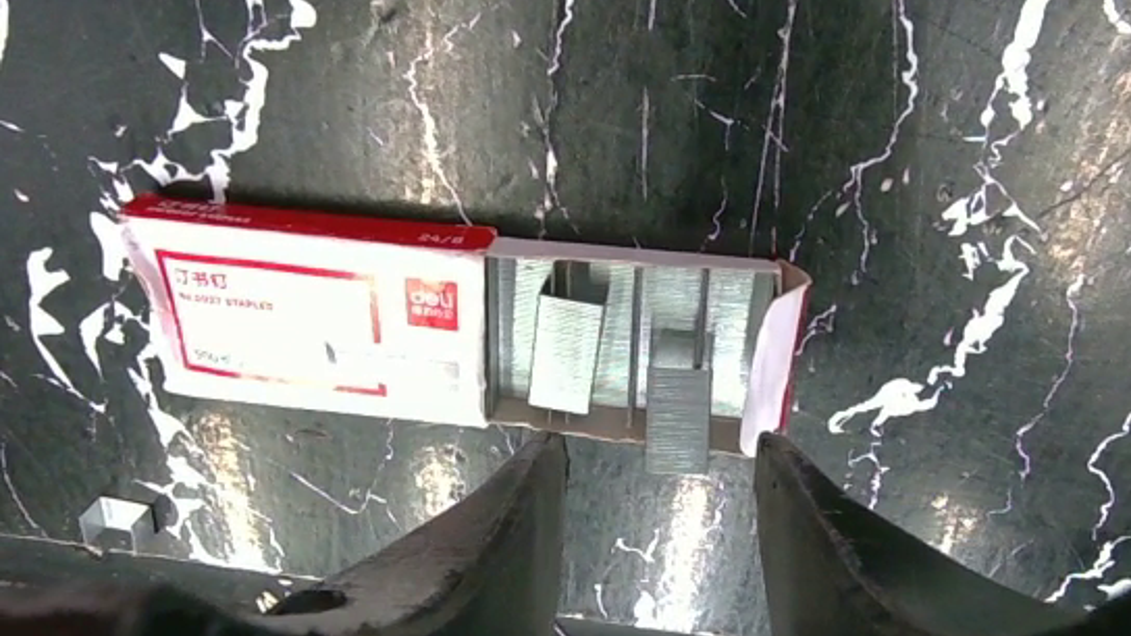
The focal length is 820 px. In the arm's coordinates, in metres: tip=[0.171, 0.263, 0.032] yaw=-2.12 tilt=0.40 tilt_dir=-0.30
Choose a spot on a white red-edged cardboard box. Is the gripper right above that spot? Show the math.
White red-edged cardboard box: at (298, 310)
Where the gripper would land: (673, 408)
Error right in the image ~ -0.070 m
Error up in the image ~ 0.023 m
Image right, in the arm's axes = (cos(yaw), sin(yaw)) = (cos(-2.12), sin(-2.12)) = (-0.522, -0.853)
Image up, in the arm's axes = (-sin(yaw), cos(yaw)) = (0.853, -0.522)
Move = error right * image right + error up * image up = -0.070 * (-0.522, -0.853) + 0.023 * (0.853, -0.522) = (0.056, 0.048) m
Goal = tip + move = (0.171, 0.263) + (0.056, 0.048) = (0.227, 0.311) m
Distance to move = sqrt(0.056**2 + 0.048**2) = 0.074 m
Lined up (within 0.02 m)? 0.074 >= 0.02, so no
